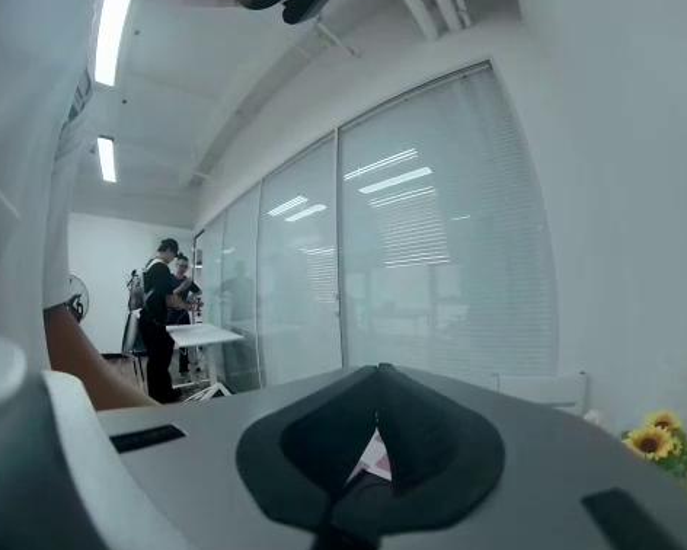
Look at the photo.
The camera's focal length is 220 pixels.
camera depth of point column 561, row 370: 21.8in.
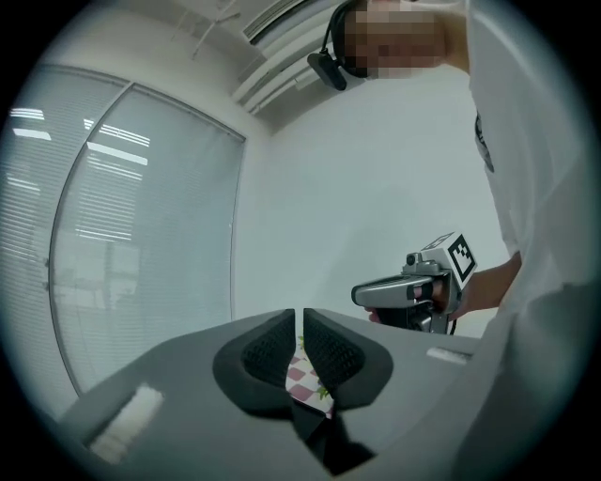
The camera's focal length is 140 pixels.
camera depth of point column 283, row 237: 39.6in.
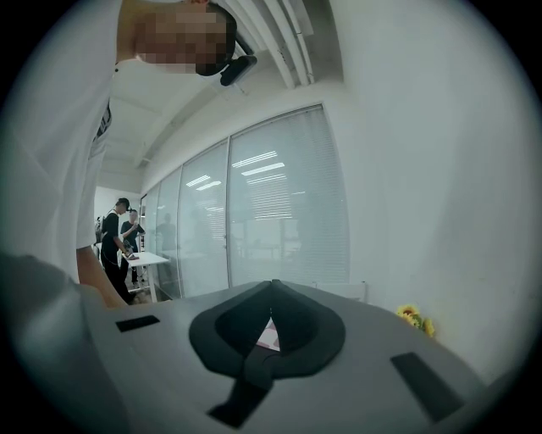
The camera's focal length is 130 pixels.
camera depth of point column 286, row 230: 39.5in.
